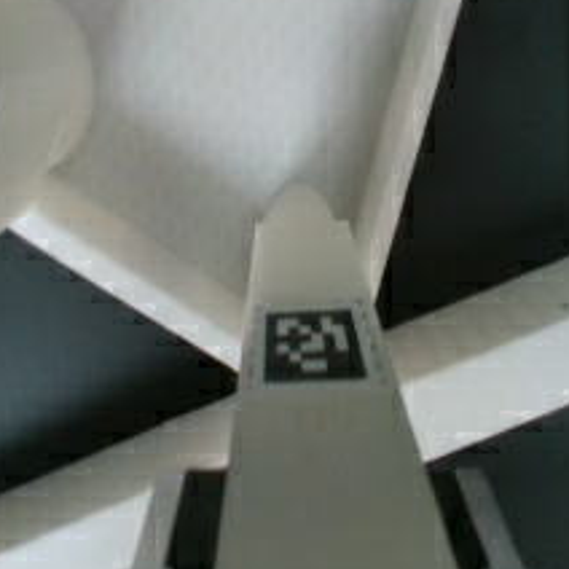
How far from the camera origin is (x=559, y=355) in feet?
0.514

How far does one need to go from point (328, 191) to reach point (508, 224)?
0.077 meters

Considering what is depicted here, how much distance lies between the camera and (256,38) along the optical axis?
0.162 m

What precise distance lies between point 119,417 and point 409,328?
0.424 ft

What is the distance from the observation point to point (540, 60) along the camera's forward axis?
0.548ft

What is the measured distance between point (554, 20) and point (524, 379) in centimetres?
8.0

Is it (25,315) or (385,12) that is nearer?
(385,12)

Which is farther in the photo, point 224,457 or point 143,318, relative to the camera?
point 143,318

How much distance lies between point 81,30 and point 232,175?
0.063 metres

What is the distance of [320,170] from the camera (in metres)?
0.171

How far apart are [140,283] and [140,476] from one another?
0.044m

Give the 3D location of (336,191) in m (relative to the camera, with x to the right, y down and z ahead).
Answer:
(0.021, -0.021, 0.173)

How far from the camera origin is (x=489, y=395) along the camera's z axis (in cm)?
15.9

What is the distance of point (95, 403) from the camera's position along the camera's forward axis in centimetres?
18.9

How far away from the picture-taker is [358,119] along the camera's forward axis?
0.168 metres

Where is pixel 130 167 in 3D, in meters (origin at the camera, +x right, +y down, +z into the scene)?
(-0.061, -0.026, 0.170)

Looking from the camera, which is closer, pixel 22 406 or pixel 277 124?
pixel 277 124

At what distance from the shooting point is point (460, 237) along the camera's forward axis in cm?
17.9

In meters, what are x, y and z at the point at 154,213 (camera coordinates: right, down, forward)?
(-0.053, -0.016, 0.173)

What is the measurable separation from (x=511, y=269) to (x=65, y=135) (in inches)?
7.16

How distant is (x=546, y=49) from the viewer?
167mm
